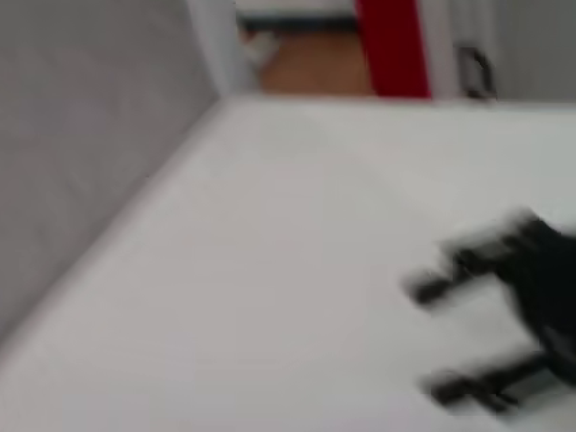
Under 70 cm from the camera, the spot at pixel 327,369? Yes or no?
yes
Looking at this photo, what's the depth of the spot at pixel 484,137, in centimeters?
~61 cm
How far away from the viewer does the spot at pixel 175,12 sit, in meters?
~0.69 m
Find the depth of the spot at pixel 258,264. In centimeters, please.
~56 cm
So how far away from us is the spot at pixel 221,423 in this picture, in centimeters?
~45 cm
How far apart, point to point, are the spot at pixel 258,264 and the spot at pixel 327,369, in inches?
~5 in
